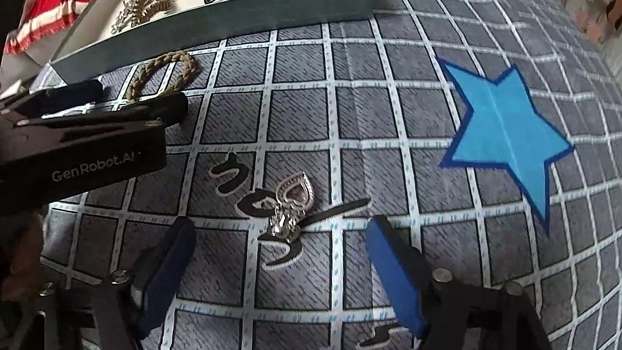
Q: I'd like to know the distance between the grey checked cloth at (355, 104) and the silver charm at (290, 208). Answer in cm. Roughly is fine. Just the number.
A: 7
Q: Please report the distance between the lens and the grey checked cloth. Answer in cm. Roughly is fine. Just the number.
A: 16
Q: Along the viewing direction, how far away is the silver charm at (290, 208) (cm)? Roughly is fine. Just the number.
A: 13
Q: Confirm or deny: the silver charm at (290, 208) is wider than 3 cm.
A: Nope
